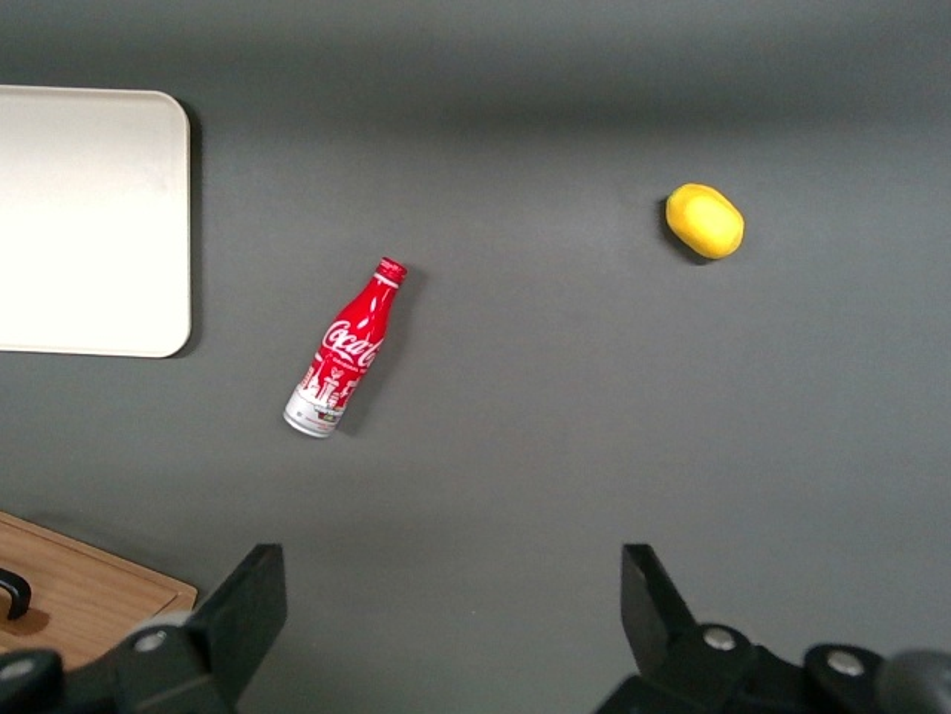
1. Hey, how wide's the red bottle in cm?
My estimate is 5.1cm.
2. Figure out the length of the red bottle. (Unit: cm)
Somewhere around 18.8cm.
